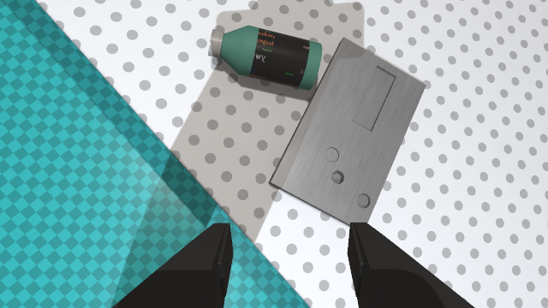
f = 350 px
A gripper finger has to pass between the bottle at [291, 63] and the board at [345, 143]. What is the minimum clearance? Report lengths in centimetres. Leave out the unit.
1
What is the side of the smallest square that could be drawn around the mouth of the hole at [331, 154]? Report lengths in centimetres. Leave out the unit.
2
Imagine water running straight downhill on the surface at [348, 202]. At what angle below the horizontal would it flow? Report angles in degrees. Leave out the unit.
0
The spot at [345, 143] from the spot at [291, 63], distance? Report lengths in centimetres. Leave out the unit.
12
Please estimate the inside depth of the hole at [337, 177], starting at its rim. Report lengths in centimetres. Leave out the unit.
1
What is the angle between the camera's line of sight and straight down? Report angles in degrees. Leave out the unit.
14
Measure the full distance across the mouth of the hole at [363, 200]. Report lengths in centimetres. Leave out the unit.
2
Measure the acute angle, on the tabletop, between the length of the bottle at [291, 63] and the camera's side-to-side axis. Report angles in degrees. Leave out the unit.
9
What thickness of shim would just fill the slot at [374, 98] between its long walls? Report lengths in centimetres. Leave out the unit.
3
